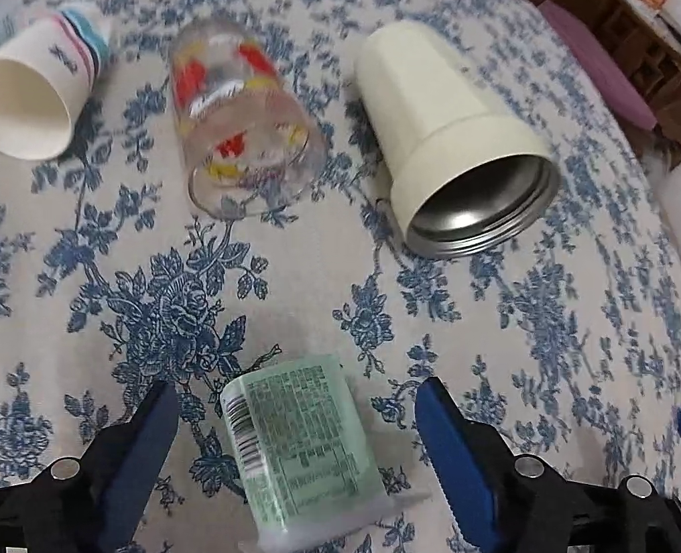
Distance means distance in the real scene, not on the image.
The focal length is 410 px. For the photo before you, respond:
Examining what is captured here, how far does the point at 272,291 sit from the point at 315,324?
0.085 feet

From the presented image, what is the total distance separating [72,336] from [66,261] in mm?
38

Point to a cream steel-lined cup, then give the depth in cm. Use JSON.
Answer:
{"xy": [454, 139], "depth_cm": 17.4}

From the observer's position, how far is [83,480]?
0.06 metres

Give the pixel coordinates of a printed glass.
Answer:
(242,126)

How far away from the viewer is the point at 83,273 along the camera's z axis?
164 mm

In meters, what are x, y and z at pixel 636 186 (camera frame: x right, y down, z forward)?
(0.379, -0.112, 0.415)

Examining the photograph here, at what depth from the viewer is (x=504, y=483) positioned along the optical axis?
0.226 ft

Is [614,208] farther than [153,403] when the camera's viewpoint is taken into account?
Yes

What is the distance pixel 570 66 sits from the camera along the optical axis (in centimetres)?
50.4

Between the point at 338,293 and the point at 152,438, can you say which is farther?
the point at 338,293

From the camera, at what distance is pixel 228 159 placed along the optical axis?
21.4cm

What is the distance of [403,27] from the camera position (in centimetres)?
22.4

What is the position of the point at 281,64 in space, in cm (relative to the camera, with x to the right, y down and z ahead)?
(-3.9, -15.2, 26.6)

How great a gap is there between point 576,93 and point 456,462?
560 millimetres

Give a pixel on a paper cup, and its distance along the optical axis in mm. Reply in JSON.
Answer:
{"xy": [31, 92], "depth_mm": 143}

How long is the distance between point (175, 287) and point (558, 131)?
1.309 feet

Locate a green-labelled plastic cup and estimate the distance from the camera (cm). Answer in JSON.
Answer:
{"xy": [299, 454], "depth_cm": 12.2}

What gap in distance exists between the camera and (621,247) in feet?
1.10

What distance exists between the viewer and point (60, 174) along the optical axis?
0.18 metres

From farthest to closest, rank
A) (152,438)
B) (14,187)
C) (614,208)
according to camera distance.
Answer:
(614,208) → (14,187) → (152,438)
